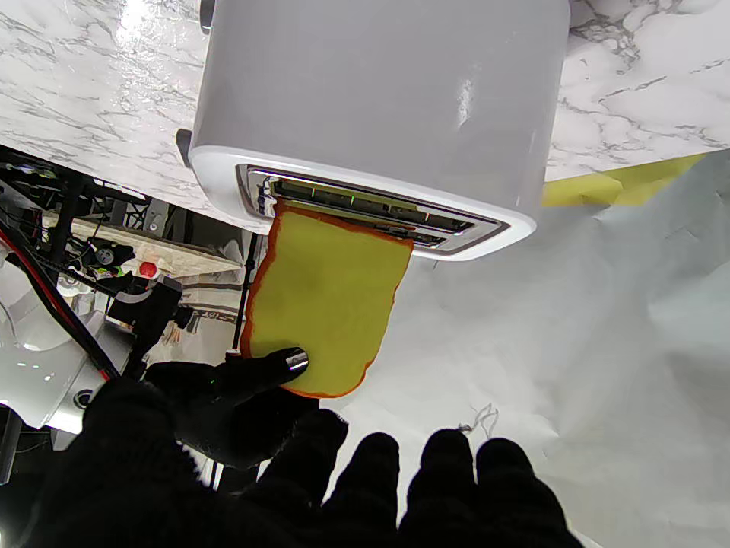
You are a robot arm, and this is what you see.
Query: quick check: the spot at pixel (110,39) or the spot at pixel (410,62) closer to cam?
Result: the spot at pixel (410,62)
Query: quick check: the spot at pixel (512,391) or the spot at pixel (546,27) closer to cam?
Result: the spot at pixel (546,27)
Query: quick check: the spot at pixel (699,164) or the spot at pixel (217,54) closer to cam?
Result: the spot at pixel (217,54)
Query: Can you tell how far the spot at pixel (649,451) is from the camera?
Result: 64.3cm
Query: So how far is the spot at pixel (649,451) from the spot at pixel (110,39)?
Result: 88.0cm
Query: How far is the spot at pixel (546,27) away from the spot at pixel (217,54)?
Result: 19.6cm
